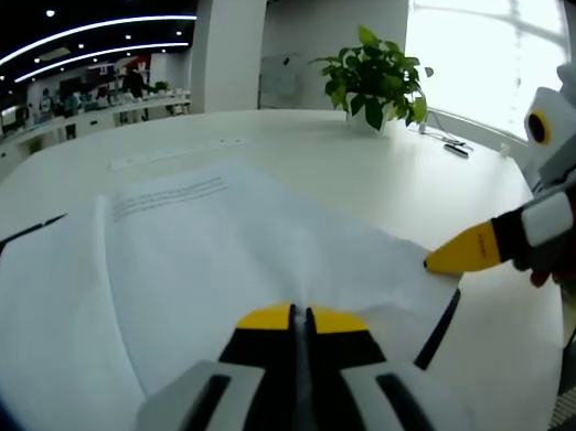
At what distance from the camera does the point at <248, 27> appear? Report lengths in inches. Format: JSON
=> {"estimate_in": 83}
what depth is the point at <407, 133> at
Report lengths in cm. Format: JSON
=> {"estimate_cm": 83}
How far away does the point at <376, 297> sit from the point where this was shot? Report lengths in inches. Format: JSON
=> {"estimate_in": 5}
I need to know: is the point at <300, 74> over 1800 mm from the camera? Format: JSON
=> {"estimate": true}
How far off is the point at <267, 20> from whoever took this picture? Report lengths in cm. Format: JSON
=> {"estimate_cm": 296}
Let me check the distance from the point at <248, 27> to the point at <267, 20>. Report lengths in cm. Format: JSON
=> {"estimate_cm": 138}
